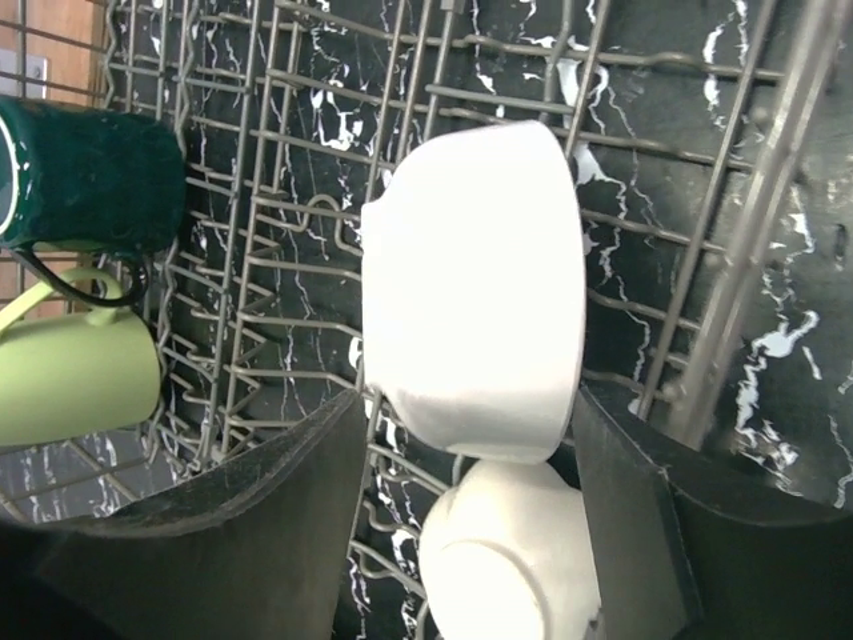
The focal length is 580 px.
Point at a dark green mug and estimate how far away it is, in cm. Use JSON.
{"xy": [71, 172], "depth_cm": 30.3}
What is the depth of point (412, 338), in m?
0.160
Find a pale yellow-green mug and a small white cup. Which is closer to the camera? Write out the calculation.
Pale yellow-green mug: pixel (51, 379), depth ≈ 34.3 cm
Small white cup: pixel (507, 563), depth ≈ 21.3 cm
Depths: 21.3 < 34.3
Answer: small white cup
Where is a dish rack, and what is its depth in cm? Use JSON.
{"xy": [267, 126], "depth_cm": 32.7}
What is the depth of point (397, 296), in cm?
16.1
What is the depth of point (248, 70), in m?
0.313
